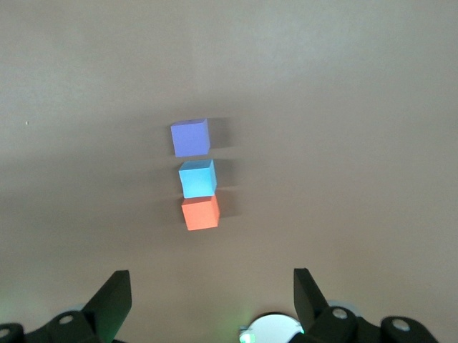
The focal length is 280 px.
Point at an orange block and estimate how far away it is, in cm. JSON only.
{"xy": [201, 211], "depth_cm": 56.3}
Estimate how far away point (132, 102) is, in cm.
55.6
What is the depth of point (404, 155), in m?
0.56
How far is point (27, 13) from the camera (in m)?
0.51
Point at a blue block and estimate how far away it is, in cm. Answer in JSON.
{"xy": [197, 175], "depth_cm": 54.8}
